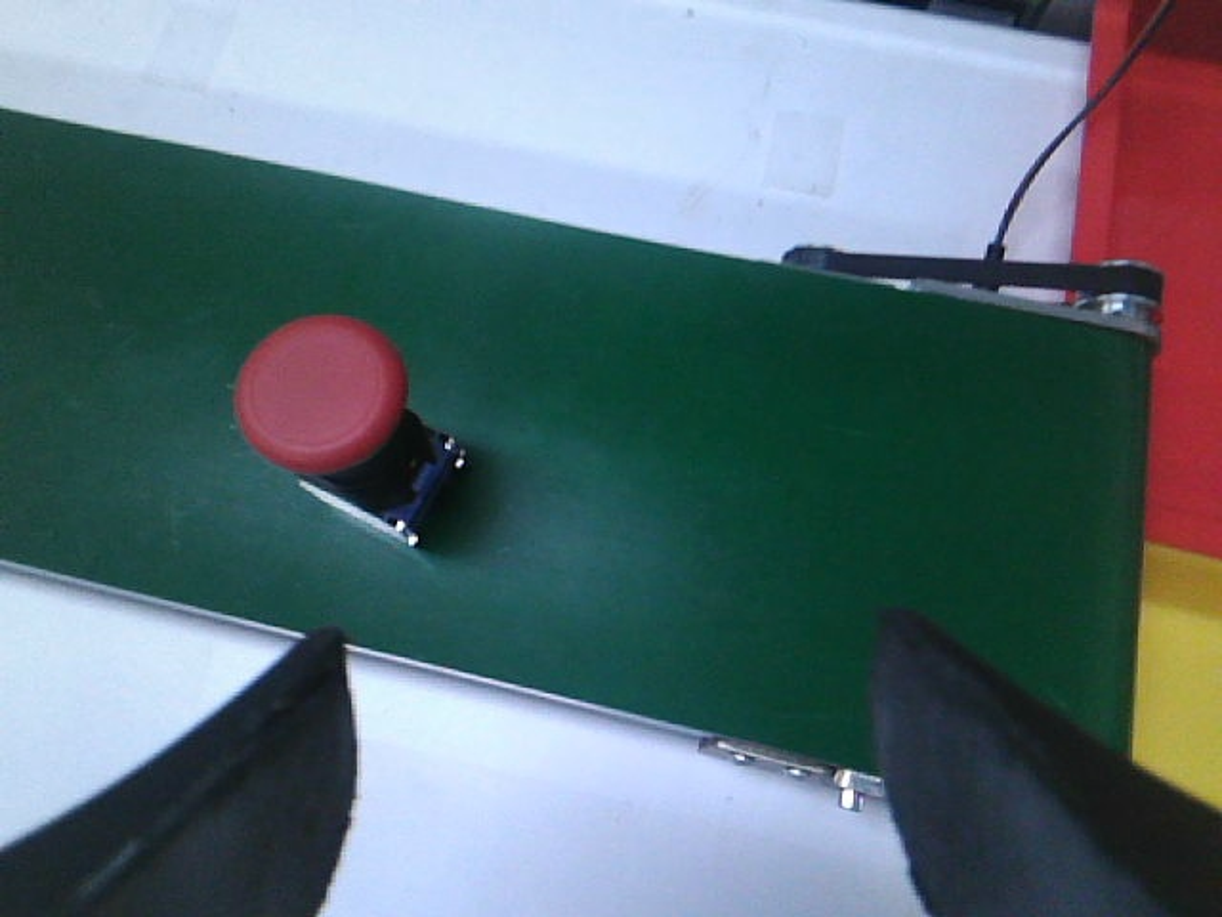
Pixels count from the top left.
Does the red button fit in 25 mm of space side to side?
nope

Estimate the camera's range to the red button. Report lengths in millimetres.
207 mm

